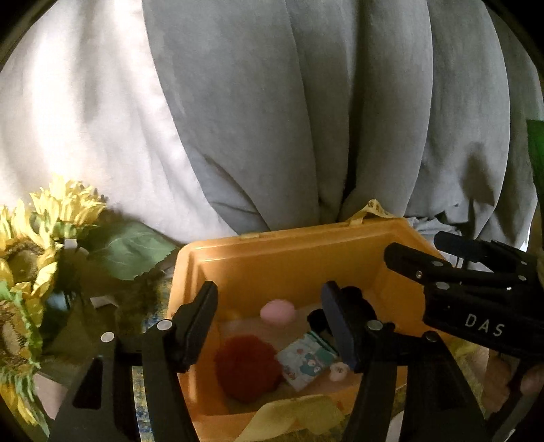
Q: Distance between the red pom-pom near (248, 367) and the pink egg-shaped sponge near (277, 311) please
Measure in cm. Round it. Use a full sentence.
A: Measured point to point, the red pom-pom near (248, 367) and the pink egg-shaped sponge near (277, 311) are 9 cm apart.
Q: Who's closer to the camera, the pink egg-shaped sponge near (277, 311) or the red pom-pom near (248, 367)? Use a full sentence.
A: From the camera's viewpoint, the closer of the pink egg-shaped sponge near (277, 311) and the red pom-pom near (248, 367) is the red pom-pom.
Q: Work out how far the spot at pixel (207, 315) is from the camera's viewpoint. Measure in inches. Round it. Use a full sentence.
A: The distance between the lens and the spot at pixel (207, 315) is 4 in.
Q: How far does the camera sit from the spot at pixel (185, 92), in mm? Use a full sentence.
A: From the viewpoint of this photo, the spot at pixel (185, 92) is 167 mm away.
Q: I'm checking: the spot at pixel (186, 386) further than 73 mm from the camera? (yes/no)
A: Yes.
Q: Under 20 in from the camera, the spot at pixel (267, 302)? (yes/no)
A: Yes.
